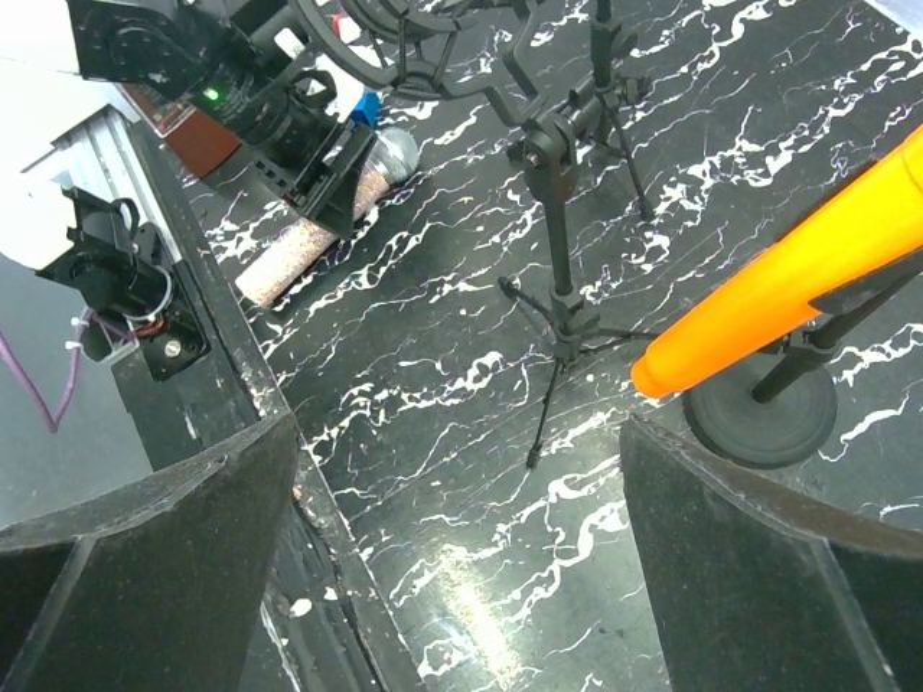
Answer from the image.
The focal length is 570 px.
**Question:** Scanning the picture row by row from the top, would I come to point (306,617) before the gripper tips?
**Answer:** no

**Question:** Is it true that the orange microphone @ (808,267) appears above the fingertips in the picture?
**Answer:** yes

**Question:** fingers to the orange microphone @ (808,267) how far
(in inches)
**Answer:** 6

